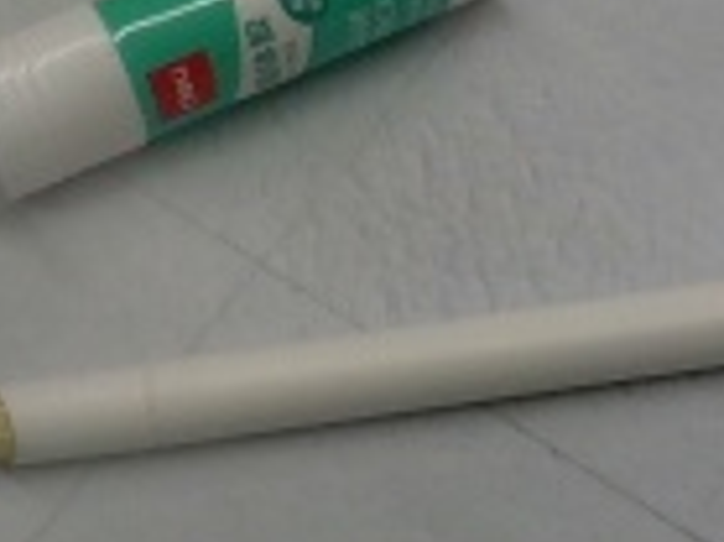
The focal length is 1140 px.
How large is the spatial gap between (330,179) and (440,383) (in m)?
0.044

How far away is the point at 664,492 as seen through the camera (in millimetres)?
176

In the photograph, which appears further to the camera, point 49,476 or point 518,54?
point 518,54

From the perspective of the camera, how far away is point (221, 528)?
17.1 centimetres

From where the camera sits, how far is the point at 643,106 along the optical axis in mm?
206

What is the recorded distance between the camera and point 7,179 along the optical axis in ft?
0.594

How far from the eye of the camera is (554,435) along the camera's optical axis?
18.0 centimetres

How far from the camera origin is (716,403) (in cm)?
18.3

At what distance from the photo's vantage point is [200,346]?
184mm

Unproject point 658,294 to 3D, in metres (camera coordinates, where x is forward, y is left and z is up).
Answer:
(0.180, -0.042, -0.004)

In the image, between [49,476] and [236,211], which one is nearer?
[49,476]

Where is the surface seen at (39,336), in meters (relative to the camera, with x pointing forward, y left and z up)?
(0.184, 0.054, -0.011)

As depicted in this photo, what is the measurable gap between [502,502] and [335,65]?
0.083 m

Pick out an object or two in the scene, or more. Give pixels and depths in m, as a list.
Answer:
- white marker (471, 372): 0.175 m
- green glue stick (242, 13): 0.185 m

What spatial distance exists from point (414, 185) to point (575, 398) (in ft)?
0.146

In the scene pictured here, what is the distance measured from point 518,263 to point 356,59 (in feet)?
0.158

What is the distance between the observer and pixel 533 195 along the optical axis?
198 millimetres
